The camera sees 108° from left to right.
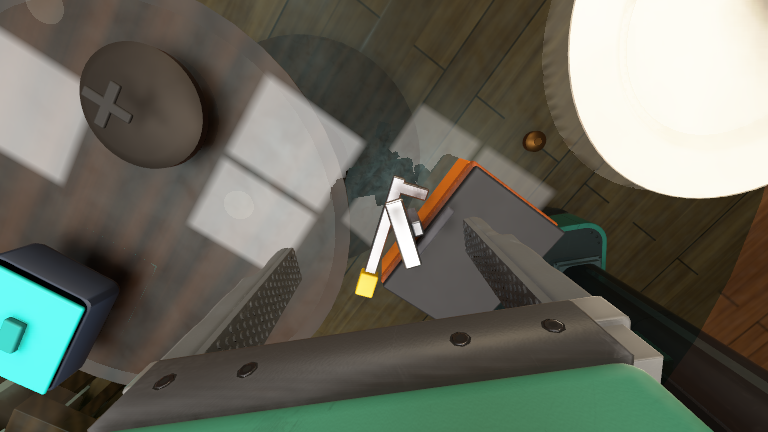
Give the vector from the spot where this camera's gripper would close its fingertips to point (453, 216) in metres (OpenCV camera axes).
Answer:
(0.055, -0.022, 0.028)

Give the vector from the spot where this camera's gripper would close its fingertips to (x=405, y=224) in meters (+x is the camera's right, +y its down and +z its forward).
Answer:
(0.017, -0.016, 0.007)

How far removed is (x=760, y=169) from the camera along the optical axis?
0.807ft

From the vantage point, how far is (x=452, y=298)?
23.2 centimetres

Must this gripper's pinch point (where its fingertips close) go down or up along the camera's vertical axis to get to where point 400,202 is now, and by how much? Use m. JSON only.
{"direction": "up", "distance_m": 0.031}

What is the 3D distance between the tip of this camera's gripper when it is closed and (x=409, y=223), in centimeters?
2.8

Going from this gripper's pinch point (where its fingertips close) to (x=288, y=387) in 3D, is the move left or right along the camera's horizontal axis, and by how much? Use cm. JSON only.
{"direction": "left", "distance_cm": 1.7}

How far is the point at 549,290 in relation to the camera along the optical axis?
91 mm

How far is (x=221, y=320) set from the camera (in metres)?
0.110

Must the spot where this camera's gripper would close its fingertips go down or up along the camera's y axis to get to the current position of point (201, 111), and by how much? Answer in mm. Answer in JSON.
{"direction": "up", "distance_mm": 110}

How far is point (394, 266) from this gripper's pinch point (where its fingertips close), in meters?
0.058

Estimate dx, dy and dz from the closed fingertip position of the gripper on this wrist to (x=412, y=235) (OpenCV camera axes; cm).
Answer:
(2.2, -0.9, 1.0)

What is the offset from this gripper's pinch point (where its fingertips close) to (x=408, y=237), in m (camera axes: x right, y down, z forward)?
(0.020, -0.007, 0.010)

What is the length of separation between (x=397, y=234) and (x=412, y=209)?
0.130ft

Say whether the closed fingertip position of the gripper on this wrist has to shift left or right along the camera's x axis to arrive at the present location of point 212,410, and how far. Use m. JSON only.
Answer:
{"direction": "left", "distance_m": 0.032}

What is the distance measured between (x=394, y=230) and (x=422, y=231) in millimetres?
21

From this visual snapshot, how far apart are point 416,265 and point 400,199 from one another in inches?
1.95

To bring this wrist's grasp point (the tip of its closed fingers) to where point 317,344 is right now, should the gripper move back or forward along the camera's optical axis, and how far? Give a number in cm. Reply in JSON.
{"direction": "back", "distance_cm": 11.4}

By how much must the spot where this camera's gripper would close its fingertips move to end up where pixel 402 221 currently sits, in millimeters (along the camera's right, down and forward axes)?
(15, -19, 7)

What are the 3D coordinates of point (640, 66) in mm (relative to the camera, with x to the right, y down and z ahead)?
(213, -124, 234)
